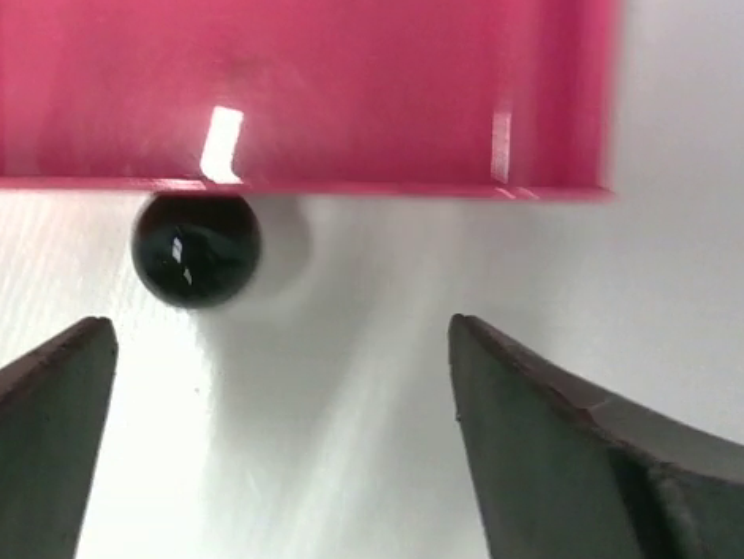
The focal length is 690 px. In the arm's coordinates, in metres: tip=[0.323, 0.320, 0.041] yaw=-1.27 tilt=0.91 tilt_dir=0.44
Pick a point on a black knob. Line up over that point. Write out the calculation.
Black knob: at (197, 233)
Where the gripper would land: (299, 318)
Gap right in the picture ≈ -0.018 m
Gap up in the picture ≈ 0.021 m
Picture right, in the arm's axes = (cos(yaw), sin(yaw)) = (cos(-1.27), sin(-1.27)) = (0.296, -0.955)
Picture up, in the arm's axes = (-sin(yaw), cos(yaw)) = (0.955, 0.296)
Move = gap right × picture right + gap up × picture up = -0.018 × (0.296, -0.955) + 0.021 × (0.955, 0.296) = (0.015, 0.023) m
New position = tip + move = (0.323, 0.320) + (0.015, 0.023) = (0.338, 0.343) m
Length of the move = √(0.015² + 0.023²) = 0.027 m
Lined up to begin with (within 0.02 m)? 0.027 ≥ 0.02, so no
